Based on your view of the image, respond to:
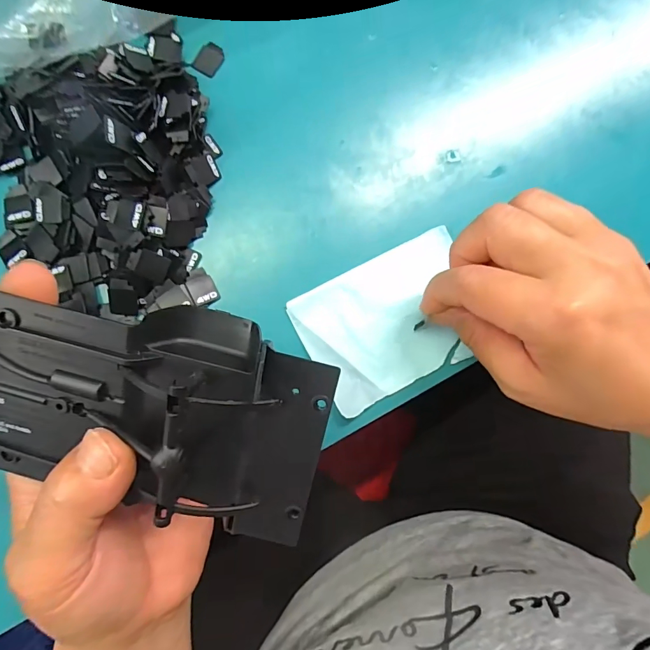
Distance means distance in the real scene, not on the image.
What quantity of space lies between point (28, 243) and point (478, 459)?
38.6 centimetres

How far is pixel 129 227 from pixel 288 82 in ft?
0.41

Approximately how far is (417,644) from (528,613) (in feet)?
0.17

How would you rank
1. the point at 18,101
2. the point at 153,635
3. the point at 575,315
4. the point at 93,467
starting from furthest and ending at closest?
the point at 18,101, the point at 153,635, the point at 575,315, the point at 93,467

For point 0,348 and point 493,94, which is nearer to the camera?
point 0,348

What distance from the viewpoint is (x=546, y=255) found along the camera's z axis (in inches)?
6.50

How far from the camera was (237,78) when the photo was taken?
239 millimetres

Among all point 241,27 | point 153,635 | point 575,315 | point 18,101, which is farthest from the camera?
point 241,27

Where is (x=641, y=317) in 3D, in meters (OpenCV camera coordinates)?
(0.123, -0.003, 0.162)

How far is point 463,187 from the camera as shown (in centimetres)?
24.5

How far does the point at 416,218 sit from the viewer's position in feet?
0.79

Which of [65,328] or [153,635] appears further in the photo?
[153,635]

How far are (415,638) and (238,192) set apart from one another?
0.781 feet

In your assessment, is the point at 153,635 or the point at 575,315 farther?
the point at 153,635

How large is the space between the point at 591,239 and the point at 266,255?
15.2 cm

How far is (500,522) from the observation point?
329 millimetres

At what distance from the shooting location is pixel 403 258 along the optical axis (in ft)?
0.76

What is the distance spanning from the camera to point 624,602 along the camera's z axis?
18.1cm

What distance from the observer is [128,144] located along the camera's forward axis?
0.20 meters

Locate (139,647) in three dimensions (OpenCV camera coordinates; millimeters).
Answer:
(-77, 133, 173)

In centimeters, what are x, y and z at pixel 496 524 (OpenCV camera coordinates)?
(13.4, 15.5, 32.6)

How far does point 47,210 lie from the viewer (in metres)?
0.21
